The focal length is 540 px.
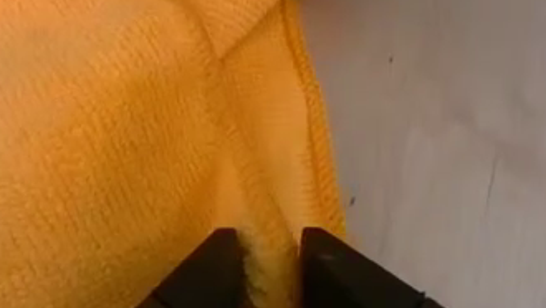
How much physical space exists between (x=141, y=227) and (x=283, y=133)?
0.144 ft

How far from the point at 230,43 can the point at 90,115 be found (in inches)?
1.62

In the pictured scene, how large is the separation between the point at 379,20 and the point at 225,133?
0.239 ft

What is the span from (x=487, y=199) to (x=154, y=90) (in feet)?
0.321

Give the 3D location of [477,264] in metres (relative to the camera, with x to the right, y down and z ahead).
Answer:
(0.054, 0.029, 0.147)

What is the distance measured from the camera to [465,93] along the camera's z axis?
0.167m

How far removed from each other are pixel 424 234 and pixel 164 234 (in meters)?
0.072

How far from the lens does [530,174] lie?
163mm

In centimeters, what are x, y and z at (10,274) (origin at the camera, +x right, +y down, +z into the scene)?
(-5.2, 2.4, 10.1)

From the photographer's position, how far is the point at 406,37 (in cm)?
16.9

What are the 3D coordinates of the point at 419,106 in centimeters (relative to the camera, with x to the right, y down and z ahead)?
(4.2, -1.4, 16.1)

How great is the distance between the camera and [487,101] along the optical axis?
0.552 feet

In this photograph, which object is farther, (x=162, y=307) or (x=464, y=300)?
(x=464, y=300)

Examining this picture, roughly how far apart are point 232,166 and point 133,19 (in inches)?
1.62

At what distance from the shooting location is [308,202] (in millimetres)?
128

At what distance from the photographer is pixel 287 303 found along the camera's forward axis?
4.14 inches

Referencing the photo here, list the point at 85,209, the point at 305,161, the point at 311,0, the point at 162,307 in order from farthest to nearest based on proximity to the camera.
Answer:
1. the point at 311,0
2. the point at 305,161
3. the point at 85,209
4. the point at 162,307

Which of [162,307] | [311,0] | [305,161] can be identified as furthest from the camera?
[311,0]

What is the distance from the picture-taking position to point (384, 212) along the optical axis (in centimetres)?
14.5

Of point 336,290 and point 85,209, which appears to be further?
point 85,209

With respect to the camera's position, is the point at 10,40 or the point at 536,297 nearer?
the point at 10,40

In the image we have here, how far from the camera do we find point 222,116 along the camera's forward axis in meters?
0.123

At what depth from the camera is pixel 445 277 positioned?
0.470 feet
